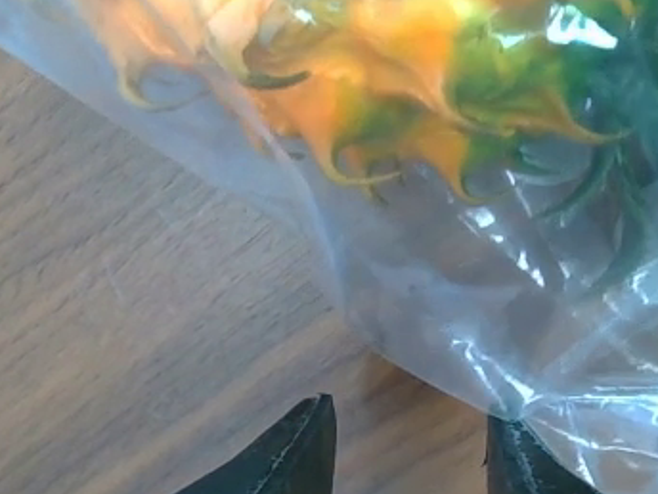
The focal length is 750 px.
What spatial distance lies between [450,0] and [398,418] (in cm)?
9.9

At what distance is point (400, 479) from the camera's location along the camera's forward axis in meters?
0.180

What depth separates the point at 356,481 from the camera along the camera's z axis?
18.2 cm

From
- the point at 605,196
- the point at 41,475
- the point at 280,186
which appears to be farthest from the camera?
the point at 41,475

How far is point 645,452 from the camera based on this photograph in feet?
0.499

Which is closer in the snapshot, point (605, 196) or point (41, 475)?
point (605, 196)

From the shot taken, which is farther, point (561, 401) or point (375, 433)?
point (375, 433)

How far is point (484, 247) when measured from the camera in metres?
0.150

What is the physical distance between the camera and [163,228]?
18.3 centimetres

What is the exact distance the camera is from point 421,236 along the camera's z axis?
15.4cm

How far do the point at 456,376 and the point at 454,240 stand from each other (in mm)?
34

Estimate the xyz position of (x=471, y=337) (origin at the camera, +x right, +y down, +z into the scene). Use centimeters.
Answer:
(3.1, 1.9, 15.7)

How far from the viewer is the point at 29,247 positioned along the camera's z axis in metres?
0.189

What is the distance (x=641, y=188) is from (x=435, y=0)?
0.054m

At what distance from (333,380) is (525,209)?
0.065 m

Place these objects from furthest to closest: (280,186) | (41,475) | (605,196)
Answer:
1. (41,475)
2. (280,186)
3. (605,196)

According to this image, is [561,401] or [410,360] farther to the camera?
[410,360]

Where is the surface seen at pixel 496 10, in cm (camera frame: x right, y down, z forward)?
(2.7, -3.8, 12.1)

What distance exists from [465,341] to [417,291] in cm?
1.5

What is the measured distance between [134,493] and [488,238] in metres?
0.111

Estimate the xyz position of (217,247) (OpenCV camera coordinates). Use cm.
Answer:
(-2.6, 0.0, 18.1)

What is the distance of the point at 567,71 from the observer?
0.413 ft

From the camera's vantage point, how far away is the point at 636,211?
0.458 feet
